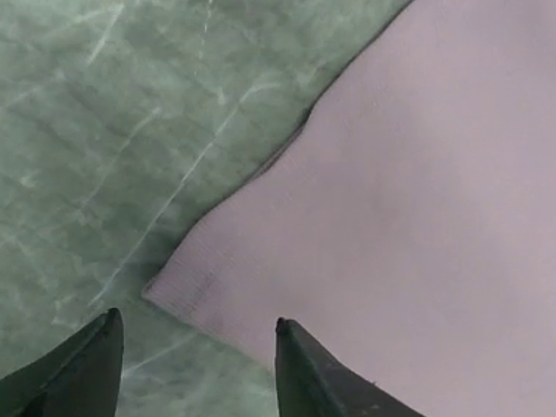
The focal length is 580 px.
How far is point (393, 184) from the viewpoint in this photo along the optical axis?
22.9cm

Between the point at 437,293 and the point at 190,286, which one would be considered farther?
the point at 437,293

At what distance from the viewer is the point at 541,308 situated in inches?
11.19

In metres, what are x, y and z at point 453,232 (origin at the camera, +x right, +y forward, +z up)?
(0.072, 0.248, -0.010)

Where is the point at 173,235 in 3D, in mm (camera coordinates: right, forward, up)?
(-36, 198, -9)

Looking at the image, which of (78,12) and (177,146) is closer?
(78,12)

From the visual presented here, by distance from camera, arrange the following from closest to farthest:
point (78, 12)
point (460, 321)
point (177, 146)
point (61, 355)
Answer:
point (61, 355), point (78, 12), point (177, 146), point (460, 321)

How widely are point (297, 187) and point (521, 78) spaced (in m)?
0.101

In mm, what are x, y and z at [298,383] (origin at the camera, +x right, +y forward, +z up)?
(4, 107, -33)

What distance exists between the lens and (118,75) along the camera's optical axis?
6.96 inches

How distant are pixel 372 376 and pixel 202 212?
0.113 m

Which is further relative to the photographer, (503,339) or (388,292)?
(503,339)

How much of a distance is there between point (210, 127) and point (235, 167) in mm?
17

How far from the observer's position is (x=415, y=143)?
0.745 ft

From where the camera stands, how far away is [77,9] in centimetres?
16.7

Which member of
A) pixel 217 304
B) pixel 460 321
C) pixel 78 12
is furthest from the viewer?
pixel 460 321

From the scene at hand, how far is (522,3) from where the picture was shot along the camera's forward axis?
229 millimetres

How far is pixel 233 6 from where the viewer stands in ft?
0.609

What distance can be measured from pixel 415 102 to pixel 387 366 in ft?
0.374

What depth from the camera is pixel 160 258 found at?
19.9cm

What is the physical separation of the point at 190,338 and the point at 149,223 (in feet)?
0.161

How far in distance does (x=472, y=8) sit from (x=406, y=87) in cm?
3.6

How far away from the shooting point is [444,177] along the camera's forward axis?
0.780 feet
